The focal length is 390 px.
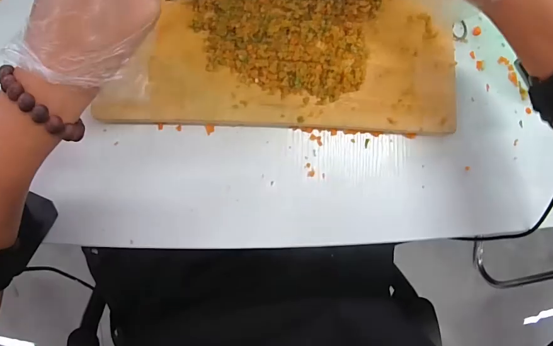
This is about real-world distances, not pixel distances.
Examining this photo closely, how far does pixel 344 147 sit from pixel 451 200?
0.396 ft

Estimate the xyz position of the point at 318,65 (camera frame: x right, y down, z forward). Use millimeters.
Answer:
(33, -85, 297)

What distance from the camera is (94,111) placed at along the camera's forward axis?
0.284 meters

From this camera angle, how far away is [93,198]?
0.295m

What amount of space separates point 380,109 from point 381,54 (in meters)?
0.049

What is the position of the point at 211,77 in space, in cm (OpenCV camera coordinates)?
(-5.1, -7.4, 29.3)

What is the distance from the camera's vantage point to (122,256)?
44.3 cm

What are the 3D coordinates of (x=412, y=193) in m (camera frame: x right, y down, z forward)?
(0.123, 0.018, 0.337)

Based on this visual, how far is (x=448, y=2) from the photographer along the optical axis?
32.4cm

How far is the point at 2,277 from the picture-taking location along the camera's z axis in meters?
0.222

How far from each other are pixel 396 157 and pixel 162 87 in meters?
0.208

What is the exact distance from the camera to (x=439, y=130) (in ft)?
1.058

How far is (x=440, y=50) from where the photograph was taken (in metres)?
0.320

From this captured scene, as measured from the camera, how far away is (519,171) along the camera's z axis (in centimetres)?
35.7

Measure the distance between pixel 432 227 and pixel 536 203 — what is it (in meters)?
0.149

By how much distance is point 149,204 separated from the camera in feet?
0.993
